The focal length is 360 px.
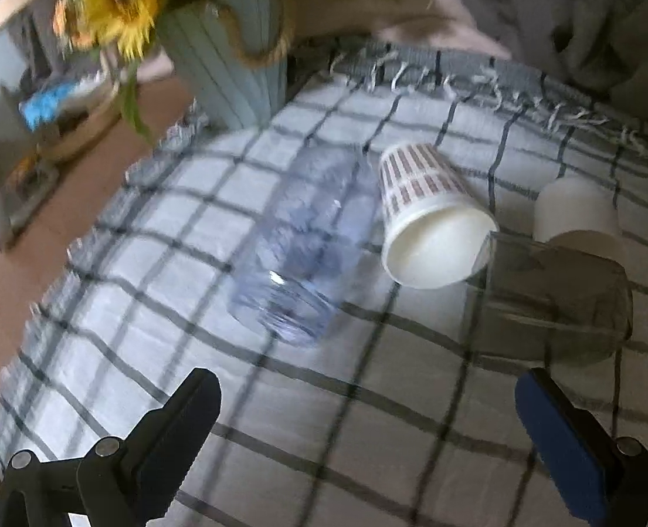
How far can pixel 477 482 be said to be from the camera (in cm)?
16.1

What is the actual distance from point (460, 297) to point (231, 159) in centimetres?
24.9

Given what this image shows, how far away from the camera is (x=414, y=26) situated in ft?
1.180

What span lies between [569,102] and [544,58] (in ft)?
0.181

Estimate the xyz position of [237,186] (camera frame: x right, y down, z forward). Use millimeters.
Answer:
(-79, -69, 316)

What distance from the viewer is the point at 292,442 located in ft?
0.628

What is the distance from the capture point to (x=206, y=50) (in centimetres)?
27.0

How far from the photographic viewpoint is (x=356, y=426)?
191 millimetres

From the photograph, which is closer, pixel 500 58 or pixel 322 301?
pixel 322 301

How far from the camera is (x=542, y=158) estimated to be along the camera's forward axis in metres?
0.286

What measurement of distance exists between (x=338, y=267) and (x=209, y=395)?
120mm

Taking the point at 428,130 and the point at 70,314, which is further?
the point at 428,130

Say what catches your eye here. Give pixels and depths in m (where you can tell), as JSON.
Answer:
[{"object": "clear tumbler", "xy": [308, 246]}, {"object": "striped paper cup", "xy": [431, 217], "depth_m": 0.188}, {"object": "smoky glass", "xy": [554, 305]}]

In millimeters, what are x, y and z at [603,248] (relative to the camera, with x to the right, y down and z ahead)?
(162, -10, 165)

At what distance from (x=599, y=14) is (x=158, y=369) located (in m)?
0.492

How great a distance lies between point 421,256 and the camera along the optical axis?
21.0cm

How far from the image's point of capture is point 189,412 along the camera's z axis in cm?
8.8

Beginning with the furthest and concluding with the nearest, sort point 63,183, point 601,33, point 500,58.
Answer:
1. point 63,183
2. point 500,58
3. point 601,33
